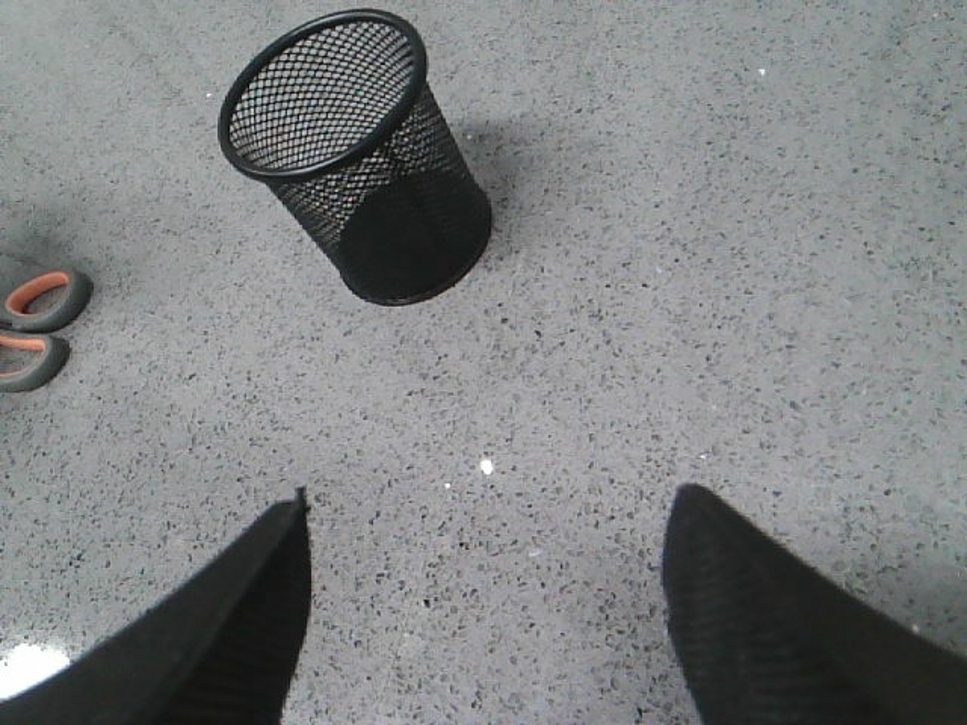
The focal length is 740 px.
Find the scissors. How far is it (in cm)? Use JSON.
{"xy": [21, 323], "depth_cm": 41.7}
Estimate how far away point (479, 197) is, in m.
0.348
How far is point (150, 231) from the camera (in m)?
0.432
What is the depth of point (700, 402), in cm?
28.0
